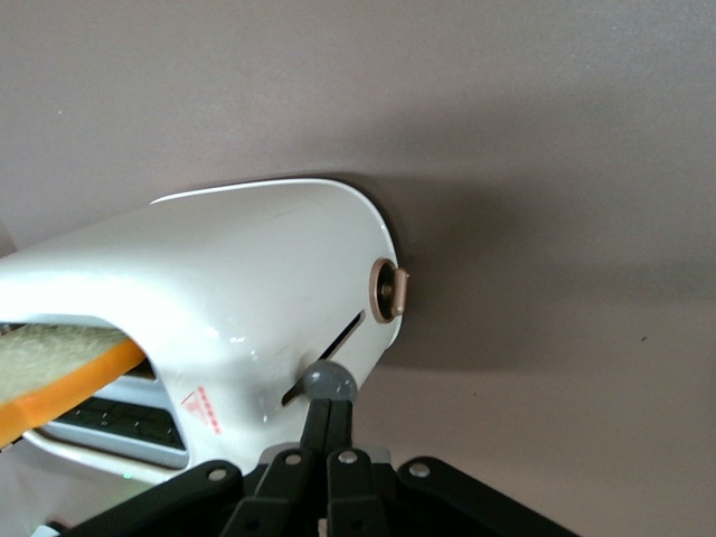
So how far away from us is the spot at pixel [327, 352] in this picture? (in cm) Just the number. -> 21.2
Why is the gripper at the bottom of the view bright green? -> It isn't green; it's black.
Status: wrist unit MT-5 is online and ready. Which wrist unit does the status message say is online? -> MT-5
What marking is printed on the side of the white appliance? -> It has a small red triangle with lines of red marks beside it.
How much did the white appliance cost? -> Can't tell from the photo.
